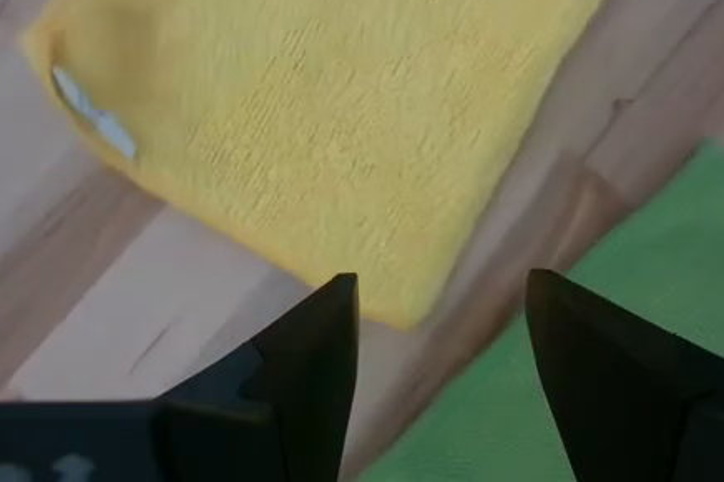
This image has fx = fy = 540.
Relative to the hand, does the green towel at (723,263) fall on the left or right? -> right
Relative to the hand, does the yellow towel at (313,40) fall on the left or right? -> left
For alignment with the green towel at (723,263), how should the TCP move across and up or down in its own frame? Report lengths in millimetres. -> right 95 mm, down 20 mm
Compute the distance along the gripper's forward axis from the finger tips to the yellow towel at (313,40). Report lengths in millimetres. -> 102 mm
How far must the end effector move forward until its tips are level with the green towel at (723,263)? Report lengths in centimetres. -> 5.6 cm
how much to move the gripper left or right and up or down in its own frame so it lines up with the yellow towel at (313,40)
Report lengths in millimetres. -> left 38 mm, up 44 mm
